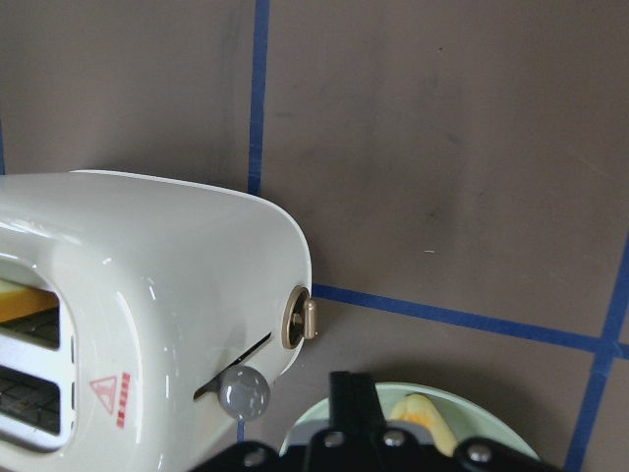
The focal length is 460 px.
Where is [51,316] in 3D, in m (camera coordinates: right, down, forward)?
(-0.127, 0.038, 0.218)

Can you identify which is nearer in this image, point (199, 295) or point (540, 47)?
point (199, 295)

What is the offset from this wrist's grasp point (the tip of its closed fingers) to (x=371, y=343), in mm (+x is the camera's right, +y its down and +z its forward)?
(27, 18, 161)

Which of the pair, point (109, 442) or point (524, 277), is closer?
point (109, 442)

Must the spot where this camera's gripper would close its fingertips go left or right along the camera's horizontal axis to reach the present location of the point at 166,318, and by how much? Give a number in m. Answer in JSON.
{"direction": "left", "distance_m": 0.068}

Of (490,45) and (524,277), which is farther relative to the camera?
(524,277)

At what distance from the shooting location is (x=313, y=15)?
0.285 m

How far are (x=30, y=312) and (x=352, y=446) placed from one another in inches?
6.28

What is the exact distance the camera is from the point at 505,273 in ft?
0.928

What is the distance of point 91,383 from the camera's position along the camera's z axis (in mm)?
184

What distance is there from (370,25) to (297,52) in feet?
0.161

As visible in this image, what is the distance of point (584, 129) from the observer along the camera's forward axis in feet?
0.828

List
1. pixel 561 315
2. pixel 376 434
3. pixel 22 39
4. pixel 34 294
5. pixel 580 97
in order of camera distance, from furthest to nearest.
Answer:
pixel 22 39, pixel 561 315, pixel 580 97, pixel 34 294, pixel 376 434

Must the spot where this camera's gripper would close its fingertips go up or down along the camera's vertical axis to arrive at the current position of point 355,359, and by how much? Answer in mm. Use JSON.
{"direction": "down", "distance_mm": 31}

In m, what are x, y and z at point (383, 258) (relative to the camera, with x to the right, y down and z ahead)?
(0.045, 0.015, 0.305)

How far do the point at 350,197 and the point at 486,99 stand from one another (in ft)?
0.329

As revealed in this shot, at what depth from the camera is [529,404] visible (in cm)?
29.6

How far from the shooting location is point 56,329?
0.212 metres

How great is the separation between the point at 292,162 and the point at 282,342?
12.1 cm

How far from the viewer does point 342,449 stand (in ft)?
0.359

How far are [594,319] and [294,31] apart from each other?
0.837ft

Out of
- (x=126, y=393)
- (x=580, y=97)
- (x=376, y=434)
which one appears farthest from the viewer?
(x=580, y=97)

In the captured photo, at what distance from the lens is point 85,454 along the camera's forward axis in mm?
193

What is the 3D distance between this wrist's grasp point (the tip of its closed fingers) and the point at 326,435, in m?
0.048

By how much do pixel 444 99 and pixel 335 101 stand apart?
0.067 m

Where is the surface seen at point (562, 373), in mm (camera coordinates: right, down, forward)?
(154, 86, 285)

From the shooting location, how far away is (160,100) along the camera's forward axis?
1.091ft
